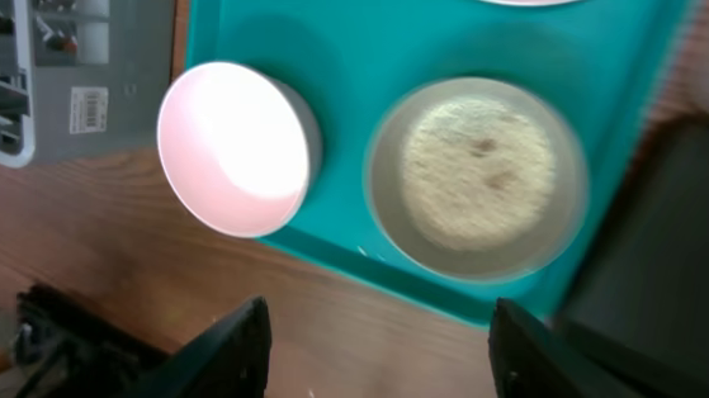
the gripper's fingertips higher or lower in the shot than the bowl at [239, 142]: lower
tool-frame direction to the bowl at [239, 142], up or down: down
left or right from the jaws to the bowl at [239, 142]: left
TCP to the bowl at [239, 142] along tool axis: 21 centimeters
